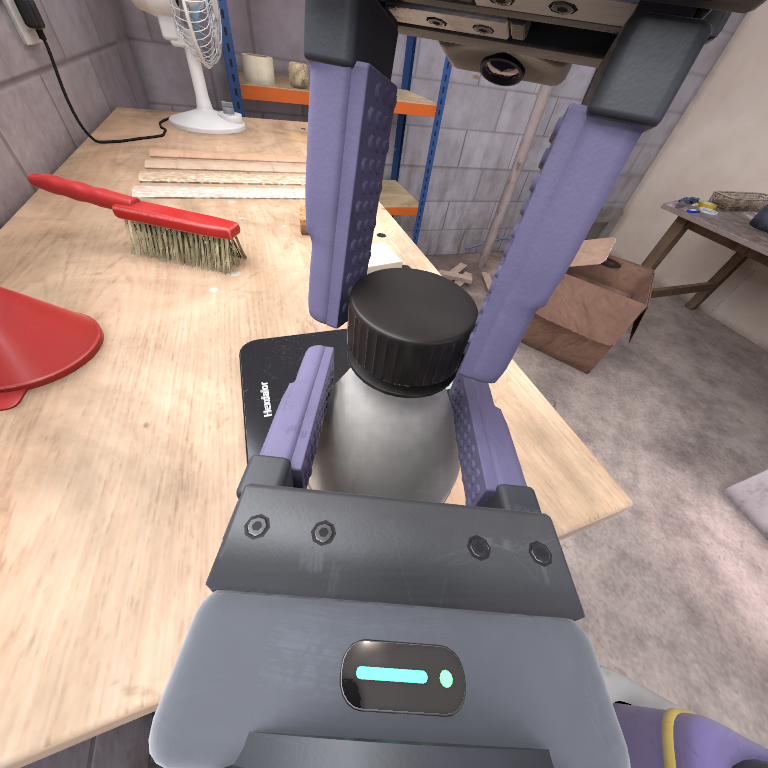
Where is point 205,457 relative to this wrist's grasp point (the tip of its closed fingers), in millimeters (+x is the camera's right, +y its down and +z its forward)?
(-152, 66, 128)

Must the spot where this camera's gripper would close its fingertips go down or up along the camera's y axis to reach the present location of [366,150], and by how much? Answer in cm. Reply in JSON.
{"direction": "up", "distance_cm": 4.5}

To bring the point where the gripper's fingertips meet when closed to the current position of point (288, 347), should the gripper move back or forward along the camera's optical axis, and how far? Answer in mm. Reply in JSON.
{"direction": "forward", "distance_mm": 200}

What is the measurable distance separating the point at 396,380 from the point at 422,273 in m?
0.036

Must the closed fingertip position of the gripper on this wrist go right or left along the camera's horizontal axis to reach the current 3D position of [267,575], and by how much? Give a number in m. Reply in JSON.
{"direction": "left", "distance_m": 0.025}

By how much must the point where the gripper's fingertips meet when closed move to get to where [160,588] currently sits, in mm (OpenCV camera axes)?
(-146, 135, 68)

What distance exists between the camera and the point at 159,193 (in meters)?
0.578

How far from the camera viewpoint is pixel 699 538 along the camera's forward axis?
1.187 m

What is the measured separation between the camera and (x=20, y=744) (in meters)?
0.152

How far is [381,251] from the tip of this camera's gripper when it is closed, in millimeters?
409

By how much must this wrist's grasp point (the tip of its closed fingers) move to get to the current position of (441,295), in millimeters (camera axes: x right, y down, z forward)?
(12, -19, -42)

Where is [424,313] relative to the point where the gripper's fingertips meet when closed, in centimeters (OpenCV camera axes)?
(0.6, -1.3, -4.9)

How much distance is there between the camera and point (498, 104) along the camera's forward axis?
74.22 inches

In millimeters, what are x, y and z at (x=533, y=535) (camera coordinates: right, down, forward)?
(32, 32, 67)

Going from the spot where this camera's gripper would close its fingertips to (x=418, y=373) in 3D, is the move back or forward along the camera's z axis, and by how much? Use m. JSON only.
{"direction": "back", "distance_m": 0.048}

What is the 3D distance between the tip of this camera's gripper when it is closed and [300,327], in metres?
0.281

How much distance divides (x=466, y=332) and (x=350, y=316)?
0.031 metres

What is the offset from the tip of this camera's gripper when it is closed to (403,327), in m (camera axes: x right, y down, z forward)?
(0.000, -0.008, -0.054)

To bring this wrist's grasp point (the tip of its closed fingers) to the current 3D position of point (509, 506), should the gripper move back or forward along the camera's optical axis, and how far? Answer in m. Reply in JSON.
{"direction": "back", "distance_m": 0.049}

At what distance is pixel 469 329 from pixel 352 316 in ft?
0.099
